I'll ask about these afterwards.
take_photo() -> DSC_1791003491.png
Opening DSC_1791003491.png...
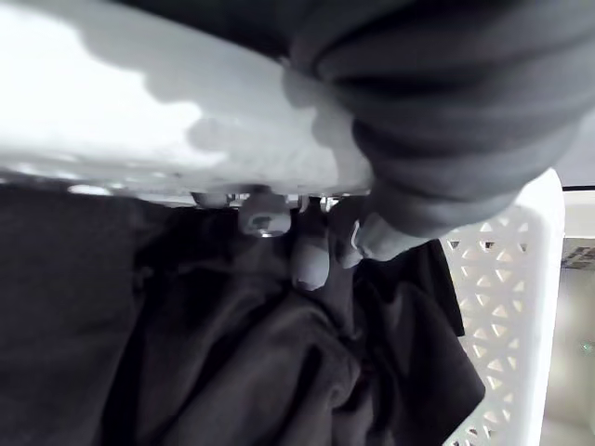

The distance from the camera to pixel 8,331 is 61 mm.
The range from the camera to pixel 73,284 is 72 mm.
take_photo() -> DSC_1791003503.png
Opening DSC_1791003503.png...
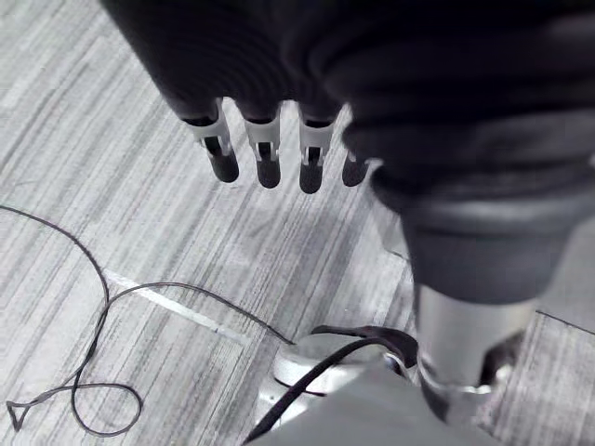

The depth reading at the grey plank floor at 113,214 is 546 mm.
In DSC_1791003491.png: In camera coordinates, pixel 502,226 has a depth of 136 mm.
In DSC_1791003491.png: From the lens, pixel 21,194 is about 65 mm away.
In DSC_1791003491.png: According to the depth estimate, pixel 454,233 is 159 mm from the camera.
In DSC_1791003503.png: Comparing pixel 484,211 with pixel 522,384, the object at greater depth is pixel 522,384.
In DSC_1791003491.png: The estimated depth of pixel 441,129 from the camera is 45 mm.
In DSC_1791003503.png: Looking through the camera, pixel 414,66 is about 55 mm away.
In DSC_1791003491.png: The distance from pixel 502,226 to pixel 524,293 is 33 mm.
